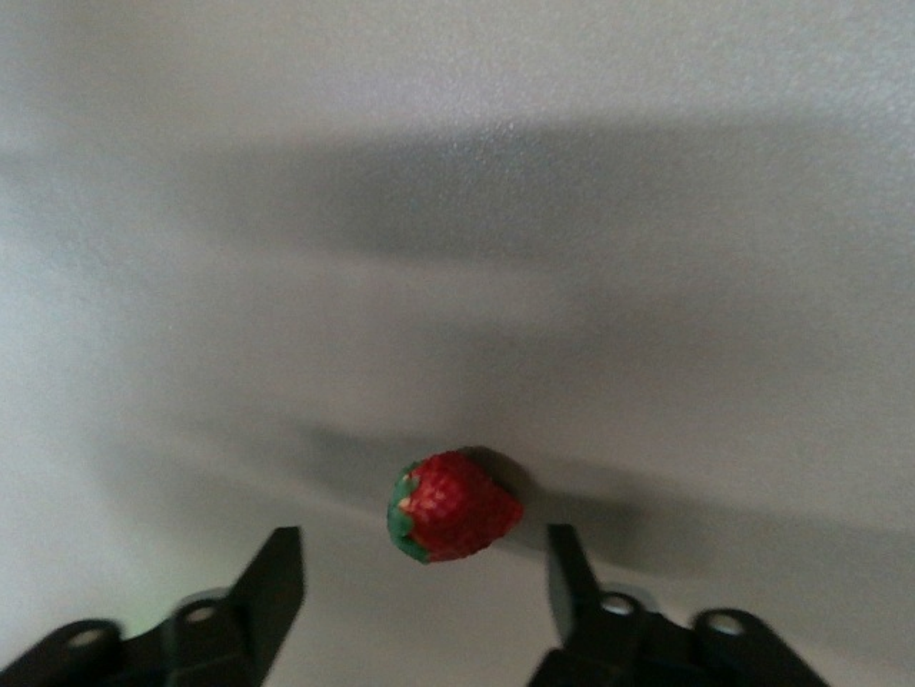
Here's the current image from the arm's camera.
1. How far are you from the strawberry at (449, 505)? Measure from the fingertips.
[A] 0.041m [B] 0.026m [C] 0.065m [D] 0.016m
[B] 0.026m
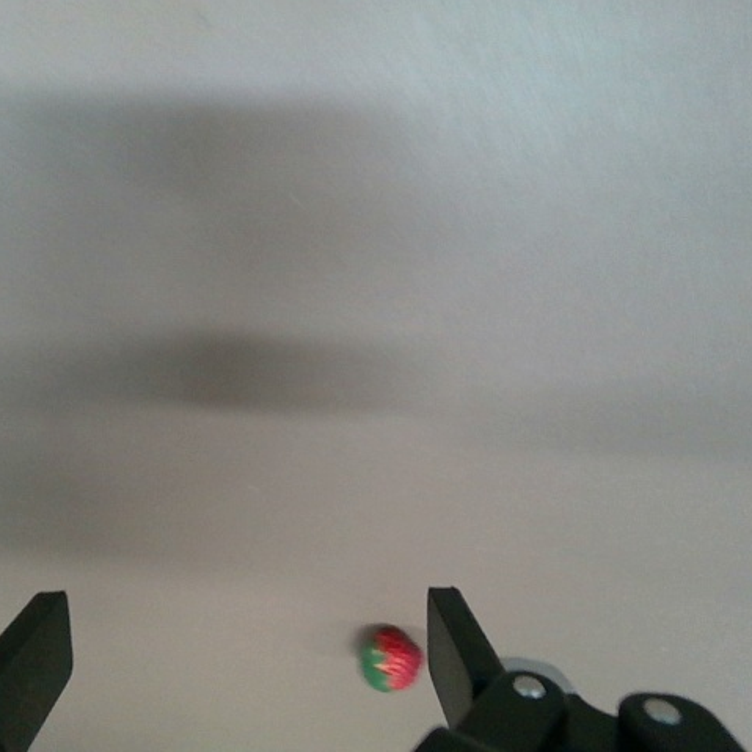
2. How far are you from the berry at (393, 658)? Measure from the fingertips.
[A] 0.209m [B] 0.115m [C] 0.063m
[A] 0.209m
